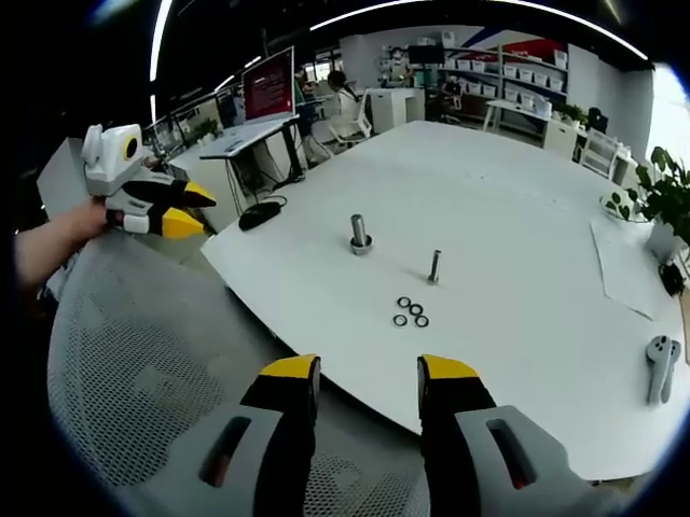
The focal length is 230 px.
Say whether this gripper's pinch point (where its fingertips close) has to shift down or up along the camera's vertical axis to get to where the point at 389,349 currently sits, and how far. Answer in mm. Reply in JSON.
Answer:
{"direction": "down", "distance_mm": 56}

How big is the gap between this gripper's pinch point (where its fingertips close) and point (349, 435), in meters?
0.153

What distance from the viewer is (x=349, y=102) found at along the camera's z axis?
2003mm

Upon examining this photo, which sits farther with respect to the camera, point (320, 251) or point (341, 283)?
point (320, 251)

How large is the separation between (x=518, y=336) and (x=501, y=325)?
0.096ft

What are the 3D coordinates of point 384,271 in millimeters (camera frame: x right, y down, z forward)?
(37, 21, 352)

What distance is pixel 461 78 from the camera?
352.2cm

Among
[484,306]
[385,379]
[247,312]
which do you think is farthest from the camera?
[247,312]

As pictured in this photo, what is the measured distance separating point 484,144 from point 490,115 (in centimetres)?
244.2

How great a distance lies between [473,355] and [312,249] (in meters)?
0.318

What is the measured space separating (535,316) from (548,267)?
11.6 cm

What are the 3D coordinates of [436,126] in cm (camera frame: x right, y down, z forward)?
(37.8, -65.9, 95.3)

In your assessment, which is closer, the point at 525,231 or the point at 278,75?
the point at 525,231

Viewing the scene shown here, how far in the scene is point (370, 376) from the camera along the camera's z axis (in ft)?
0.791

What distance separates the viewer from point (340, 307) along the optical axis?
0.316 m

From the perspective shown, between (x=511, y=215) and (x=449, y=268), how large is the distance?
9.03 inches

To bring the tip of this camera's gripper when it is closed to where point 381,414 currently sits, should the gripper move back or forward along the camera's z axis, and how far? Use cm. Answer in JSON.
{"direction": "forward", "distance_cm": 8.2}

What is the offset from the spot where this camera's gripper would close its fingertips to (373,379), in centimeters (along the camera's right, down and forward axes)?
(0.4, 8.5, 11.0)

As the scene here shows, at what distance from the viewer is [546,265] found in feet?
1.003

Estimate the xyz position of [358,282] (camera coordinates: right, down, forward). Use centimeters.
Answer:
(-0.3, 3.6, 34.4)

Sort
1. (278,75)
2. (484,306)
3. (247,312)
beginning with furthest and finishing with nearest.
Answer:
(278,75) → (247,312) → (484,306)

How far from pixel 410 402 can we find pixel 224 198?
2292 millimetres

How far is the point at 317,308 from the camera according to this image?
1.046 ft

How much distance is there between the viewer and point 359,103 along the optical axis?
6.722 ft

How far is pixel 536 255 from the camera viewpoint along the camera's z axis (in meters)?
0.324

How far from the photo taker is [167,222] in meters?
0.172

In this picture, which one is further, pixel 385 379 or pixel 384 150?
pixel 384 150
